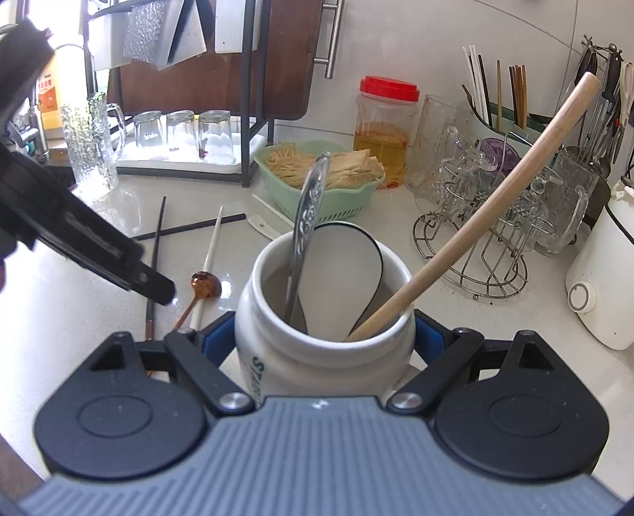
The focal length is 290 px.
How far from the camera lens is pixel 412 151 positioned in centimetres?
44.6

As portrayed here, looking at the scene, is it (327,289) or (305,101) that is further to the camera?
(305,101)

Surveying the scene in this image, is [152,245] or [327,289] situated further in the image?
[152,245]

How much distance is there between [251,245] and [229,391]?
264 mm

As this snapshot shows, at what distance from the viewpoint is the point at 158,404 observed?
0.049m

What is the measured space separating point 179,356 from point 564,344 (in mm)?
372

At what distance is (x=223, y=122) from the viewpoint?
0.409 m

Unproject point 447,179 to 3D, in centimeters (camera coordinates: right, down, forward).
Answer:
(14.9, -7.7, 32.0)

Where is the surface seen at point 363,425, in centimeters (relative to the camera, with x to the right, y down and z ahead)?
(0.8, 3.6, 5.0)

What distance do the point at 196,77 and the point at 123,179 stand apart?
0.210 meters

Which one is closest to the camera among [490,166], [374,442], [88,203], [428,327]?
[374,442]

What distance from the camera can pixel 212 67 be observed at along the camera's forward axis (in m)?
0.391

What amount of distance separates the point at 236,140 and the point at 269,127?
8.3 cm

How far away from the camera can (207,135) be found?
425mm

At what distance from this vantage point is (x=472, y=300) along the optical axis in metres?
0.284

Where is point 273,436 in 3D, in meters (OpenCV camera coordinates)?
(-0.009, 0.037, 0.047)

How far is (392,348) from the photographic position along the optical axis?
0.298 feet

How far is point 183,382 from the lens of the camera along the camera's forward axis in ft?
0.228

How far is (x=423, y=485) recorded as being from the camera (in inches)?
1.33

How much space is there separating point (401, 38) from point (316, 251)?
0.453 meters

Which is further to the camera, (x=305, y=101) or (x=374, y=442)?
(x=305, y=101)

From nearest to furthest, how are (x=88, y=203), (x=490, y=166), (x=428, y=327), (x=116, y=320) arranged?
(x=428, y=327) → (x=116, y=320) → (x=490, y=166) → (x=88, y=203)

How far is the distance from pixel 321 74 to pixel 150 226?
363 mm
